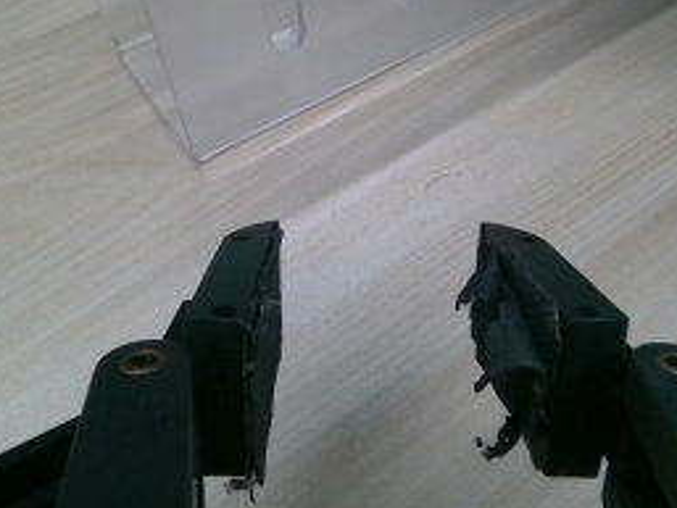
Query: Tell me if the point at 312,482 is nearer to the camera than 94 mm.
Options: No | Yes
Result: No
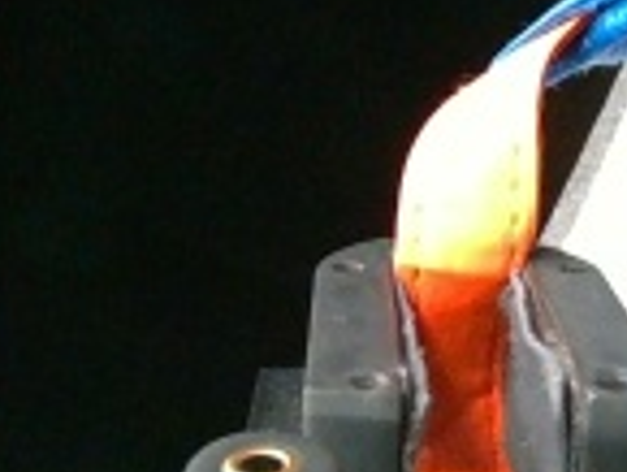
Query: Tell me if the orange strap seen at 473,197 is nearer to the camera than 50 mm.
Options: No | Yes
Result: No
